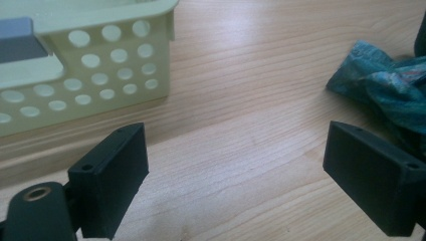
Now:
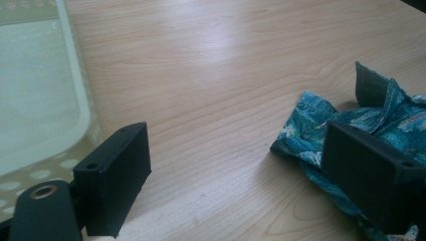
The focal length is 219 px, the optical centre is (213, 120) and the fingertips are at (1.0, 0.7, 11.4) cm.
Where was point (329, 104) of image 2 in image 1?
[384, 54]
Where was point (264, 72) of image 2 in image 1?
[315, 21]
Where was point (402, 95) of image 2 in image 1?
out of view
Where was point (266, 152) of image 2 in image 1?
[321, 89]
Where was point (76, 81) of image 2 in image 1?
out of view
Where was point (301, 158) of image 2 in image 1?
[373, 79]
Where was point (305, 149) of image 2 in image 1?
[379, 69]
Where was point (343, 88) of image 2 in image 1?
[398, 43]
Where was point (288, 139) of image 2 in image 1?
[359, 60]
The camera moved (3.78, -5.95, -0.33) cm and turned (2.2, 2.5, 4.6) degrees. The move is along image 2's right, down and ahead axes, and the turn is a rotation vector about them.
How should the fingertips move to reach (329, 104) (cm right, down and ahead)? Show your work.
Match in image 1: (384, 54)
Lens distortion: small
Corrected for the turn = (384, 54) rotated by (-2.2, -2.5, -4.6) degrees = (362, 52)
Disparity in y = 52 - 104 = -52 px
Pixels from centre = 52 - 120 = -68 px
Depth = (focal length * move down - pixels from centre * move ahead) / disparity = (219 * (-5.95) - (-68) * (-0.33)) / (-52) = (-1303.05 - 22.44) / (-52) = -1325.49 / (-52) = 25.5 cm
Right of the camera = (x - centre x) * depth / focal length = (329 - 213) * 25.5 / 219 = 13.5 cm
Down from the camera = (y - centre y) * depth / focal length = (104 - 120) * 25.5 / 219 = -1.9 cm
Offset = (right, down, depth) - fingertips = (13.5, -1.9, 25.5) - (1.0, 0.7, 11.4) = (12.5, -2.6, 14.1) cm
Between the fingers? no
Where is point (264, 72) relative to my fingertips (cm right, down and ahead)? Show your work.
Match in image 1: (315, 21)
Lens distortion: small
Corrected for the turn = (315, 21) rotated by (-2.2, -2.5, -4.6) degrees = (294, 25)
Disparity in y = 25 - 72 = -47 px
Pixels from centre = 25 - 120 = -95 px
Depth = (focal length * move down - pixels from centre * move ahead) / disparity = (219 * (-5.95) - (-95) * (-0.33)) / (-47) = (-1303.05 - 31.35) / (-47) = -1334.4 / (-47) = 28.4 cm
Right of the camera = (x - centre x) * depth / focal length = (264 - 213) * 28.4 / 219 = 6.6 cm
Down from the camera = (y - centre y) * depth / focal length = (72 - 120) * 28.4 / 219 = -6.2 cm
Offset = (right, down, depth) - fingertips = (6.6, -6.2, 28.4) - (1.0, 0.7, 11.4) = (5.6, -6.9, 17.0) cm
Between the fingers? no
